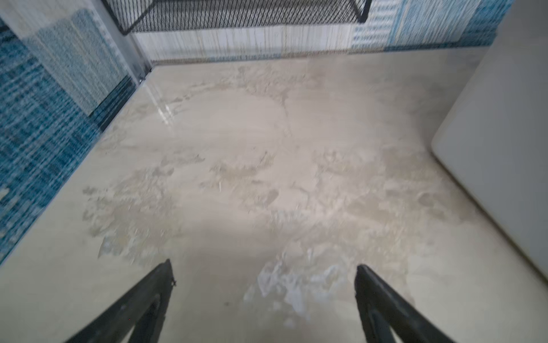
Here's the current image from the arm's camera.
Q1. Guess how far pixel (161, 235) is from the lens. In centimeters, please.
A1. about 17.3 cm

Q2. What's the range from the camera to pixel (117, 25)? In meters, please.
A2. about 0.251 m

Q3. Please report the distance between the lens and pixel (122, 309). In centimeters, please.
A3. about 6.3 cm

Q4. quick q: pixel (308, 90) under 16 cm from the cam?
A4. no

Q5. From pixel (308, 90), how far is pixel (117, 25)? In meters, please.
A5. about 0.271 m

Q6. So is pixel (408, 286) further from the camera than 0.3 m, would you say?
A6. no

